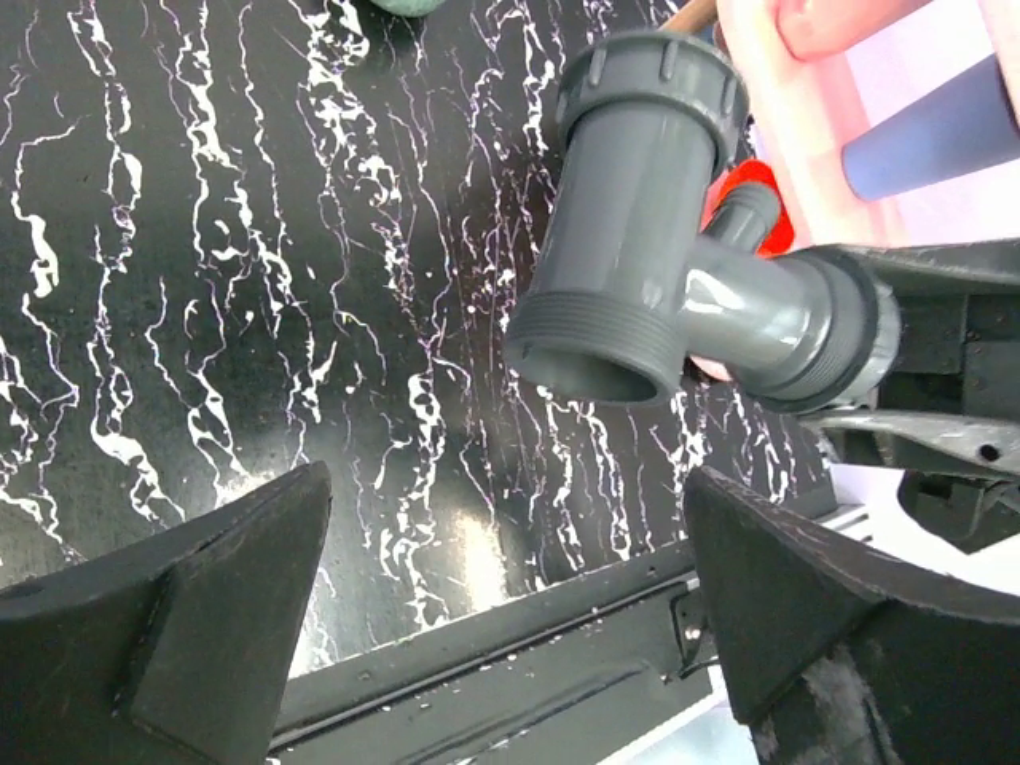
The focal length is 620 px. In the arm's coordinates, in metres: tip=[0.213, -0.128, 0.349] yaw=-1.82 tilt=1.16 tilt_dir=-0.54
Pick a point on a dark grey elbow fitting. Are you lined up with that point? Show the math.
Dark grey elbow fitting: at (631, 294)
Where the gripper would land if lowered vertically: (232, 499)
Gap right in the picture ≈ 0.040 m
Gap up in the picture ≈ 0.053 m
Picture right, in the arm's axes = (cos(yaw), sin(yaw)) = (cos(-1.82), sin(-1.82)) = (-0.247, -0.969)
Picture up, in the arm's axes = (-sin(yaw), cos(yaw)) = (0.969, -0.247)
Move = gap right * picture right + gap up * picture up = 0.040 * (-0.247, -0.969) + 0.053 * (0.969, -0.247) = (0.041, -0.052) m
Goal = tip + move = (0.213, -0.128) + (0.041, -0.052) = (0.254, -0.180) m
Length of the move = sqrt(0.041^2 + (-0.052)^2) = 0.066 m
Lined up (within 0.02 m)? 0.066 >= 0.02, so no
